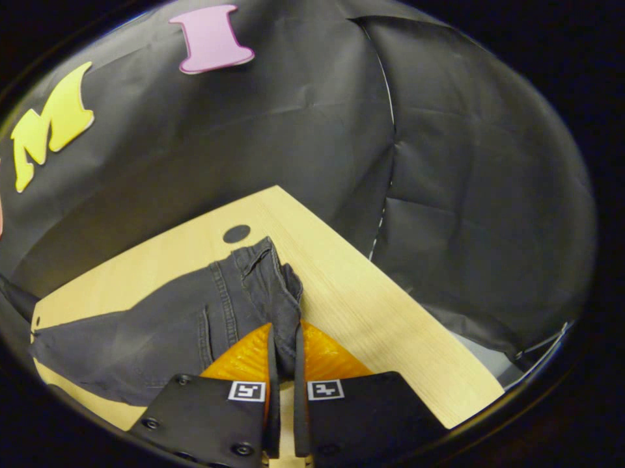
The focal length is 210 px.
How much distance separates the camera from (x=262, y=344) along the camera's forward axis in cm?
9.7

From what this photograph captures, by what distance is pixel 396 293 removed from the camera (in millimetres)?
199

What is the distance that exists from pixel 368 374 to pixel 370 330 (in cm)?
11.0

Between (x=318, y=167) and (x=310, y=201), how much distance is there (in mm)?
108

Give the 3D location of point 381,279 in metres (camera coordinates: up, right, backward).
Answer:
(-0.056, 0.078, -0.218)

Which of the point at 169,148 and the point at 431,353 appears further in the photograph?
the point at 169,148

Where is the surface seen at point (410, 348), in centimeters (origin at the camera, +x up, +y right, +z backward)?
(-11.3, 9.2, -14.6)

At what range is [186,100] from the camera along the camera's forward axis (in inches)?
11.06

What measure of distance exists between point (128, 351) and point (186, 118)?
1.540ft

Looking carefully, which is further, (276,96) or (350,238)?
(350,238)

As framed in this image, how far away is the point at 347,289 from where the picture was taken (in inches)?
8.52

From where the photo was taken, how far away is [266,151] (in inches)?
18.03

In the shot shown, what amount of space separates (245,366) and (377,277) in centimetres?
18.2

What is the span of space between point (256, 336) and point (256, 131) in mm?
467

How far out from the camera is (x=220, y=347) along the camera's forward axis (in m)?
0.145

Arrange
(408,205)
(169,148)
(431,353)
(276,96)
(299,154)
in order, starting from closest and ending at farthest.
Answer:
(431,353) < (169,148) < (276,96) < (299,154) < (408,205)

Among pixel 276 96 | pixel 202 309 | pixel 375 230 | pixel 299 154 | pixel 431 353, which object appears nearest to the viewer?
pixel 431 353

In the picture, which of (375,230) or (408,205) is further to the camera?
(375,230)

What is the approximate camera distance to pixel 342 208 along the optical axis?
2.012 feet

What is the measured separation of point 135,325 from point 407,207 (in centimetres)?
77.8

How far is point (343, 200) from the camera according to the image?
0.595m

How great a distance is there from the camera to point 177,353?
0.135 meters

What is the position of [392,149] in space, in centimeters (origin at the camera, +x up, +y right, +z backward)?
(29.7, 25.8, -56.9)
